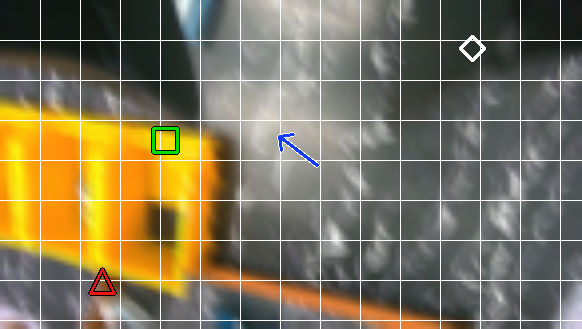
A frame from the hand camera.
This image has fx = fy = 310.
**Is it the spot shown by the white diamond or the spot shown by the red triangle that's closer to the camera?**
spot shown by the white diamond

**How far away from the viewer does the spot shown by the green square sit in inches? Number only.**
14.7

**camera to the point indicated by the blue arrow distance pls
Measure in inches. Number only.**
15.0

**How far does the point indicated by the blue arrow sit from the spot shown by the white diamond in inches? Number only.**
12.1

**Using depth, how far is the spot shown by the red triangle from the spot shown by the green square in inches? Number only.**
9.2

